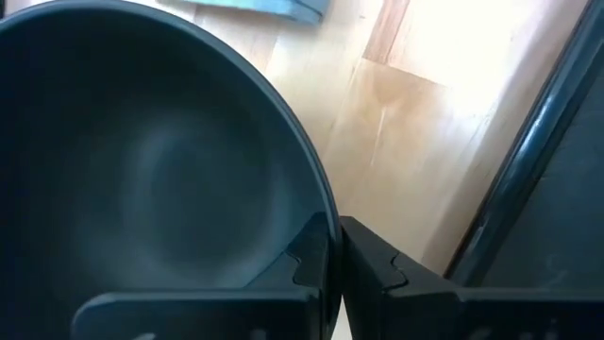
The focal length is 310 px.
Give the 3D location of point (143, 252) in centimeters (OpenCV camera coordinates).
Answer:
(-7.4, 3.7, 14.0)

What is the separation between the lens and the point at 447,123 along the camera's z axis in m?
0.16

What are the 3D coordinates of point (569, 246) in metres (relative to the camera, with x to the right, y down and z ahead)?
(0.130, 0.036, 0.148)

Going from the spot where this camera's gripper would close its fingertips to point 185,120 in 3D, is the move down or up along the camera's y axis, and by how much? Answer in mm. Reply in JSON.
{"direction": "up", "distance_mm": 41}

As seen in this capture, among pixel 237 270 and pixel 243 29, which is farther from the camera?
pixel 243 29

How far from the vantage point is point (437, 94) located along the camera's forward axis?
159 mm

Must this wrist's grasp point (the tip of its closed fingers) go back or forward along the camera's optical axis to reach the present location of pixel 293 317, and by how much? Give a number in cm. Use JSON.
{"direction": "back", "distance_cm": 7.5}

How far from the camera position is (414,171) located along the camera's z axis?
16.6 centimetres

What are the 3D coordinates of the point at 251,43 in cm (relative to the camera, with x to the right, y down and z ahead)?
(-3.2, -7.7, 18.2)

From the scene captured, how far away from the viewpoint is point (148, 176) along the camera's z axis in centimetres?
13.6

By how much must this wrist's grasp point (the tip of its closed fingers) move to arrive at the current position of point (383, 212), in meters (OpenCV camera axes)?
(0.034, 0.003, 0.063)

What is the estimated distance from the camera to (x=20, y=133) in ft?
0.38

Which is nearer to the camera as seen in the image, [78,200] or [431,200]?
[78,200]

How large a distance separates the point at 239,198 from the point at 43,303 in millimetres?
92

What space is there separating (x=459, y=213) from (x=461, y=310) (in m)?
0.14

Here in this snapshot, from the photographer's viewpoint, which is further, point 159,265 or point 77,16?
point 159,265

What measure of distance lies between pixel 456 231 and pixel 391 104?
7.7cm

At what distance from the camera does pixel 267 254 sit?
0.429ft

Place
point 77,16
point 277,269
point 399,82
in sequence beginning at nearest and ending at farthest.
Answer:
point 277,269 → point 77,16 → point 399,82

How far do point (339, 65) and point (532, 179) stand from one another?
113mm

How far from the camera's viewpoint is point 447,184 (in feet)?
0.53

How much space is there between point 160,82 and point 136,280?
0.09m

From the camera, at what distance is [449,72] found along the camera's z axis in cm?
15.7

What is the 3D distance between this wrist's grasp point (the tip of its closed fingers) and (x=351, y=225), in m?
0.02

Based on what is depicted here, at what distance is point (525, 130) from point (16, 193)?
215 mm

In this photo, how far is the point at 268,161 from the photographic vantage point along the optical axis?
4.89 inches

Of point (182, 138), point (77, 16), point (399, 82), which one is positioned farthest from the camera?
point (399, 82)
